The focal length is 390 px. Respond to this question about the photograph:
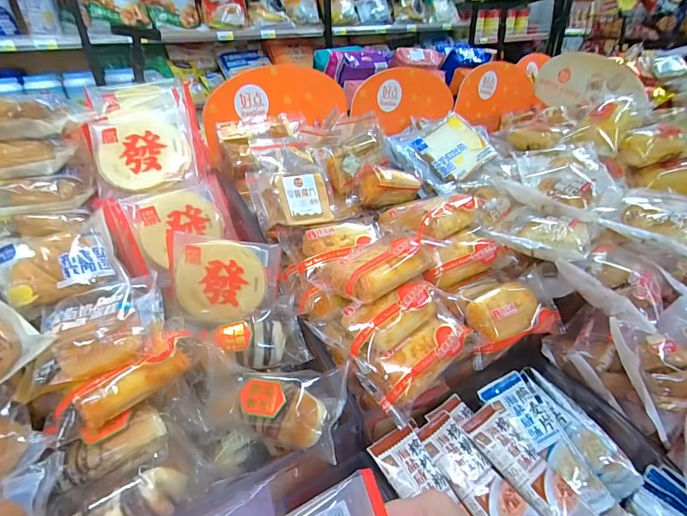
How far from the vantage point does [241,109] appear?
695mm

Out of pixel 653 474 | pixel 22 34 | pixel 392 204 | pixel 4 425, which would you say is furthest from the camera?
pixel 22 34

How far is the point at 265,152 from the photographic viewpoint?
0.545 metres

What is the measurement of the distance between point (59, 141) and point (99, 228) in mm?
123

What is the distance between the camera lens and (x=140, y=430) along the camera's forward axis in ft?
1.219

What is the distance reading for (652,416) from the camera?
431mm

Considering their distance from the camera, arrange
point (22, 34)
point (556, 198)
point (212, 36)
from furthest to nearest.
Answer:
1. point (212, 36)
2. point (22, 34)
3. point (556, 198)

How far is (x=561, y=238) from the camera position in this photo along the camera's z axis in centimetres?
51.3

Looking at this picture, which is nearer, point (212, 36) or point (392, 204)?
point (392, 204)

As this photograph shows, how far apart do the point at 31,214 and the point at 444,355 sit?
0.524 meters

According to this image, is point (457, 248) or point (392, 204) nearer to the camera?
point (457, 248)

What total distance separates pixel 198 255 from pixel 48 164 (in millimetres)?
213

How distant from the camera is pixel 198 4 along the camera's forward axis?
5.893ft

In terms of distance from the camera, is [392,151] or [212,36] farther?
[212,36]

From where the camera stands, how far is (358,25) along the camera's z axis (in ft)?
7.139

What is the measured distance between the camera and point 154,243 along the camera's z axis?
1.616 ft

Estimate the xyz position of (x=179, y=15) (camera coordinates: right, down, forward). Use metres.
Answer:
(-0.742, -1.098, 1.761)

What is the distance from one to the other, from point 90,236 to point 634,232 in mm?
693

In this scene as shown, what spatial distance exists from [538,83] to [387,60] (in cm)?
46.9

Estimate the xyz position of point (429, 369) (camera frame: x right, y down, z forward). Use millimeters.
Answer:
(94, 121, 421)

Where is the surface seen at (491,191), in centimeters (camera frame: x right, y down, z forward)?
(24.9, -11.2, 65.1)

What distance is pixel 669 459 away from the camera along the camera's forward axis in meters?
0.454

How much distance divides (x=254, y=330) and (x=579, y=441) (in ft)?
1.351
